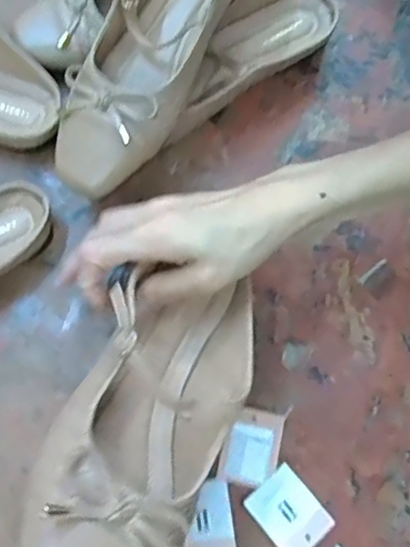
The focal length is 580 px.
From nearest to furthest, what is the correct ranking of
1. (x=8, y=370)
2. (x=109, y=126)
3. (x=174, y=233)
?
(x=174, y=233), (x=109, y=126), (x=8, y=370)

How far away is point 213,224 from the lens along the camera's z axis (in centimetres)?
34.8

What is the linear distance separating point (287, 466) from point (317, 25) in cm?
35.3

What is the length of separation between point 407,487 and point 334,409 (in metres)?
0.068

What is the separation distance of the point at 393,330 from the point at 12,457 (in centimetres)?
28.7

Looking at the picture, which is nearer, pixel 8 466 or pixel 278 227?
pixel 278 227

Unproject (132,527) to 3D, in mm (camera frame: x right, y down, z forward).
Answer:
(-36, 125, 298)

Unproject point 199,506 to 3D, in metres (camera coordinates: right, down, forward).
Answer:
(-0.004, 0.157, 0.408)

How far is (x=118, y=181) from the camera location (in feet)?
1.320

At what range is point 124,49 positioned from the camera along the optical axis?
43.6 cm

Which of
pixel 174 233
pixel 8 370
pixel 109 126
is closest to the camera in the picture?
pixel 174 233

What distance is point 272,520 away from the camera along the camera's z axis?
40.9 cm

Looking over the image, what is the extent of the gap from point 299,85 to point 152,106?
0.558 ft

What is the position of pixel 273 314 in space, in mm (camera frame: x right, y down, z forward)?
(51, 30, 441)

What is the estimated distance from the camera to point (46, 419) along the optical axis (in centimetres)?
41.9

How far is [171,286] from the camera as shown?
0.362m

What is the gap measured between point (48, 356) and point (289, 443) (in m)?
0.183

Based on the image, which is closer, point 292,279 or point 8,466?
point 8,466

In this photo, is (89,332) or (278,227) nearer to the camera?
(278,227)

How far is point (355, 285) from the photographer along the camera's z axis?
1.469ft

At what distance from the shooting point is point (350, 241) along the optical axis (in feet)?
1.515

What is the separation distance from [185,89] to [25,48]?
0.151 meters

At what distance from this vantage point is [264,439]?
41.7 cm
